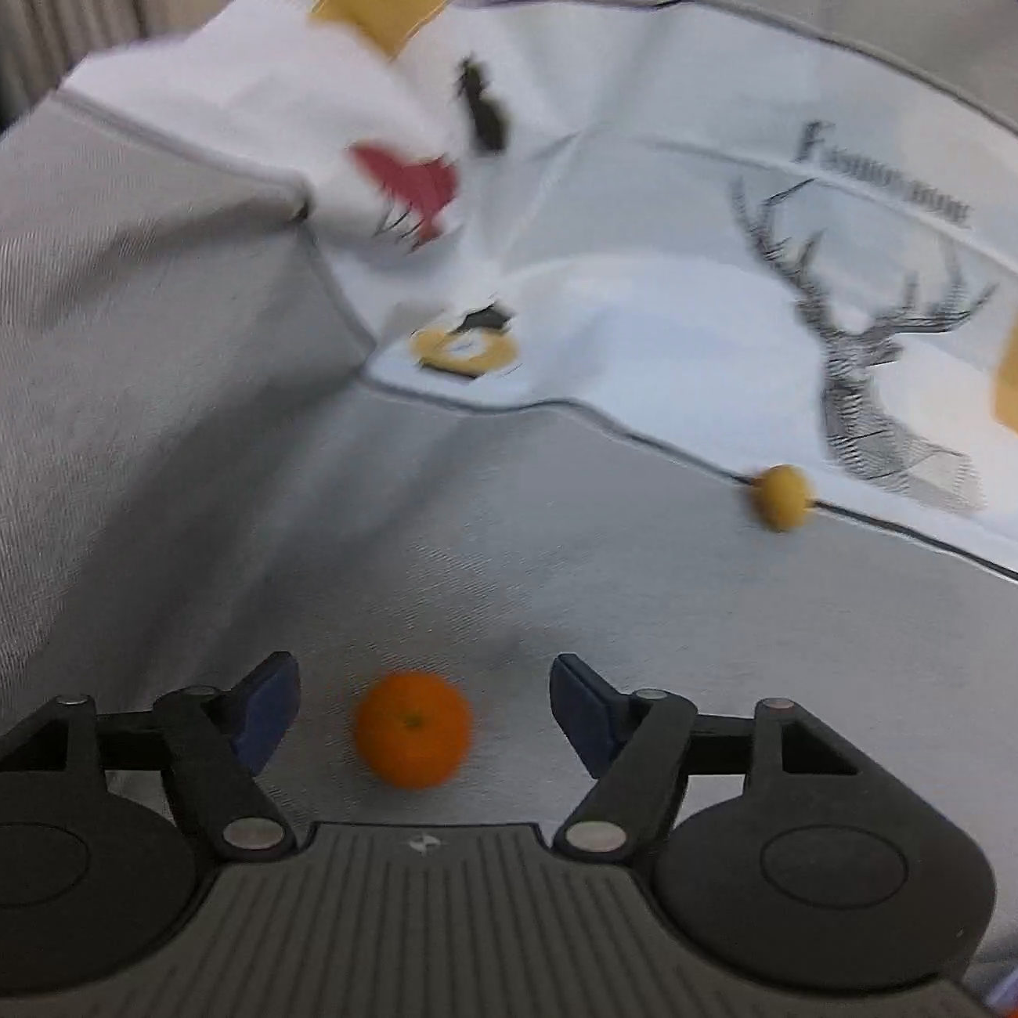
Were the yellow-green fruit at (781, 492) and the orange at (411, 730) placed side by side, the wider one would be the orange.
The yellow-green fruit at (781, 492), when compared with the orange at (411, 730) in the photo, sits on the right.
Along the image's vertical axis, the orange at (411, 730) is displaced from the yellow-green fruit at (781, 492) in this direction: down.
